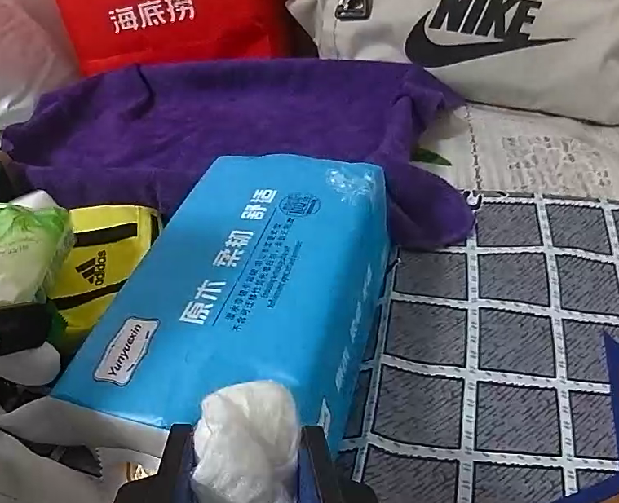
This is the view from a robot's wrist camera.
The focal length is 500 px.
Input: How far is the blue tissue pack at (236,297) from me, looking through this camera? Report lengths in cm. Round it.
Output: The camera is 17 cm from the blue tissue pack at (236,297).
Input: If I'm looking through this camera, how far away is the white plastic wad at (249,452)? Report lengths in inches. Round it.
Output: I'd say 4 in.
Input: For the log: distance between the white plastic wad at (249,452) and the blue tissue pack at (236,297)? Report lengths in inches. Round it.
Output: approx 3 in
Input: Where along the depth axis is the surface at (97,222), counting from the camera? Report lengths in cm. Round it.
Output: Roughly 28 cm from the viewpoint.
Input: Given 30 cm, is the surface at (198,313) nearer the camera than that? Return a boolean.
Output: true
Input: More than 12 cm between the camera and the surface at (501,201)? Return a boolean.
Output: true
